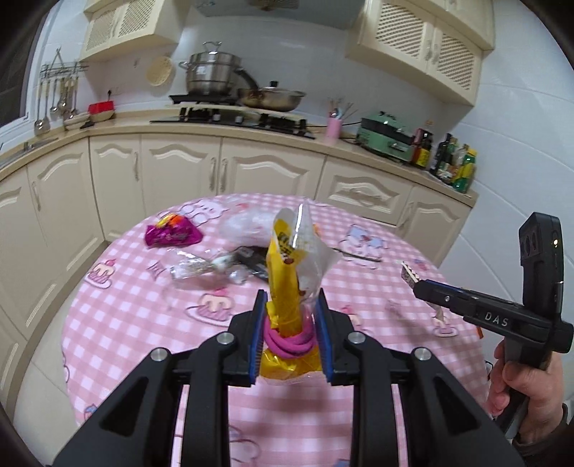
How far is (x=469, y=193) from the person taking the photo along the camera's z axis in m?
0.849

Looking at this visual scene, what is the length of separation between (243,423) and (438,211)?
1090mm

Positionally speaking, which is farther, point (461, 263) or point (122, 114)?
point (122, 114)

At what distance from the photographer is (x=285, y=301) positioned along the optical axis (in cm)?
9.3

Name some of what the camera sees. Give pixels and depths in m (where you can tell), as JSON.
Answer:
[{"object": "magenta wrapper", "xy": [172, 234], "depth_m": 0.265}, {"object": "white plastic bag", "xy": [248, 224], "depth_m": 0.229}, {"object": "pink band", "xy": [288, 341]}, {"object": "yellow wrapper", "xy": [287, 272], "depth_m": 0.090}, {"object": "clear crumpled wrapper", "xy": [193, 268]}, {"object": "pink checked bench", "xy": [143, 305], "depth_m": 0.186}]

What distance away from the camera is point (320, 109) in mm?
1139

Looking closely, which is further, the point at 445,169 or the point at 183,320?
the point at 445,169

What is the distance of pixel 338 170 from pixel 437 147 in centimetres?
69.9

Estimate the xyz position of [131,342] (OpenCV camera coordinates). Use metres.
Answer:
(-0.145, 0.093, 0.148)

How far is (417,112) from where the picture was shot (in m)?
1.082

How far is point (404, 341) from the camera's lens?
213 mm

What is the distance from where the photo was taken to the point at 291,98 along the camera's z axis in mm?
869

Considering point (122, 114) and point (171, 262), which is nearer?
point (171, 262)

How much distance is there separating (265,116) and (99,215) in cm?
111.7

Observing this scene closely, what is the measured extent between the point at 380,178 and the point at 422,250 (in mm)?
478

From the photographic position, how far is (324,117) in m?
1.170

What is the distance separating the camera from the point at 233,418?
12.3 centimetres

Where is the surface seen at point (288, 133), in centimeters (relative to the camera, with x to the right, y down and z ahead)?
(-0.1, -42.5, 81.2)
